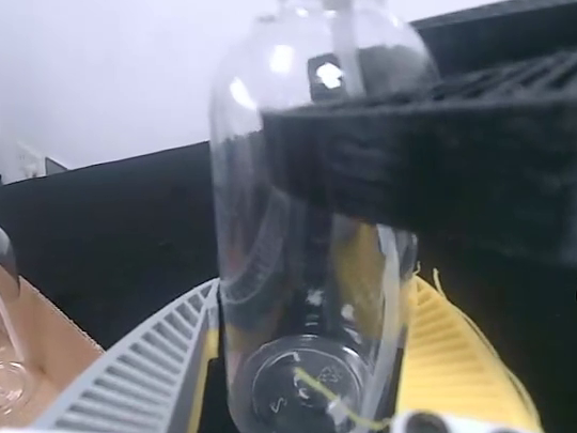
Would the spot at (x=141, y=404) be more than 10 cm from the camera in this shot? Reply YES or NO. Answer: NO
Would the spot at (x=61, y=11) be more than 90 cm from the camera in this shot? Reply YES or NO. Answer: YES
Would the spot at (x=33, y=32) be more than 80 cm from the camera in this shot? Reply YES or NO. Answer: YES
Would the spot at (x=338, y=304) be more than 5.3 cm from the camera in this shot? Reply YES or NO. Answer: YES
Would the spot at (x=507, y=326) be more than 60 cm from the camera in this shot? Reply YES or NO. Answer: NO
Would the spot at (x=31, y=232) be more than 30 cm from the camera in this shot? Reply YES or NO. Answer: YES
